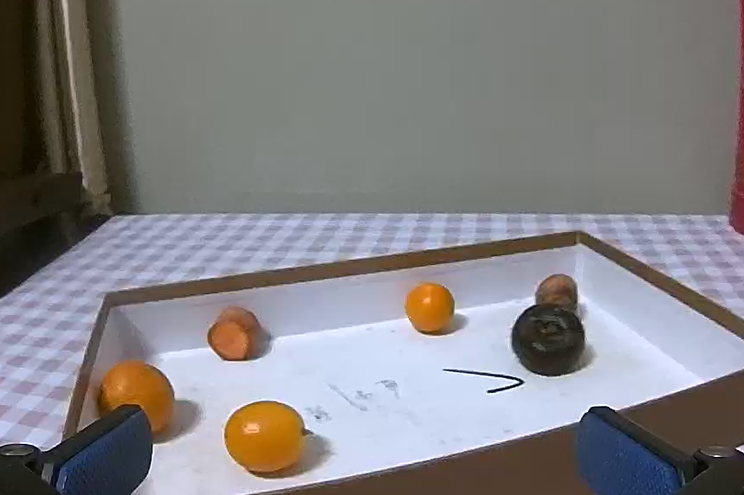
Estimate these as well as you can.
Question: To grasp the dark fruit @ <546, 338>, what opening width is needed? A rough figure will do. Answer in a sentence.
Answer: It's about 0.04 m across.

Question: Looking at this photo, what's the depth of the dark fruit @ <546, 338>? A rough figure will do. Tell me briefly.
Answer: Approximately 0.35 m.

